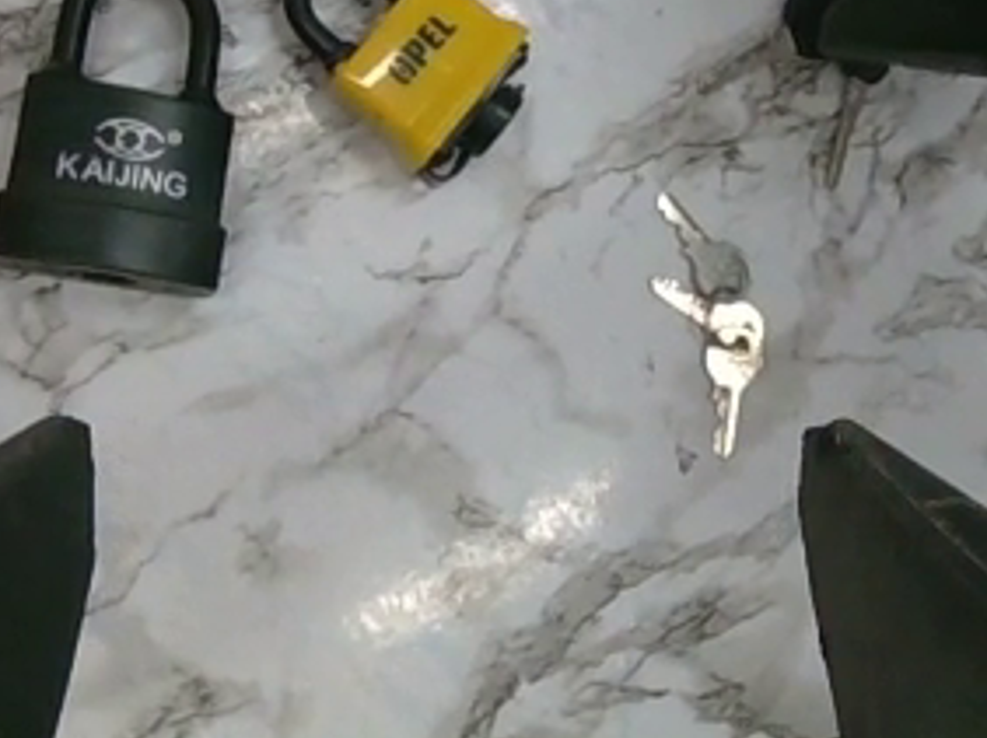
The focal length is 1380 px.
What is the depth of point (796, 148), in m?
0.438
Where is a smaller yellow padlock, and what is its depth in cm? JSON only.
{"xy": [439, 57], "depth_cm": 36.9}
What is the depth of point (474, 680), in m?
0.390
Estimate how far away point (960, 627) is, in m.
0.098
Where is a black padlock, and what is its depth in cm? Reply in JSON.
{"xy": [113, 197], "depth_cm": 33.8}
